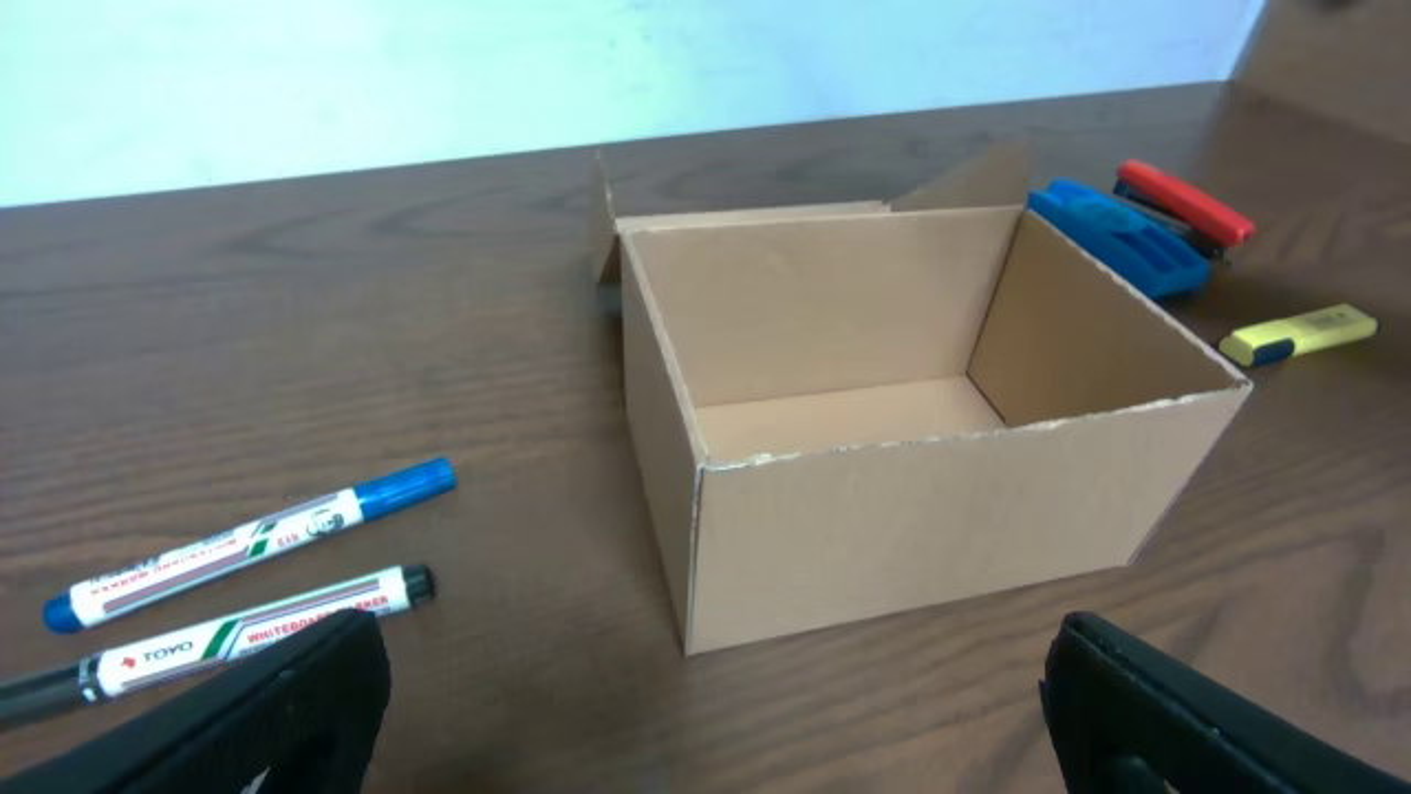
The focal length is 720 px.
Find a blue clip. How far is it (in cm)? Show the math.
Position in the image: (1125, 239)
Edges: (1049, 187), (1195, 289)
Apparent span = √((1195 - 1049)² + (289 - 187)²) = 178 px
Real span ≈ 12.3 cm
Depth = focal length · real span / apparent span = 720 · 12.3 / 178 = 49.8 cm
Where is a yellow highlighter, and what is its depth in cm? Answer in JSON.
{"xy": [1275, 340], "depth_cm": 40.9}
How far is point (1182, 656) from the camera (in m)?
0.27
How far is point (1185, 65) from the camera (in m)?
0.84
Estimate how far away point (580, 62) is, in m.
0.56
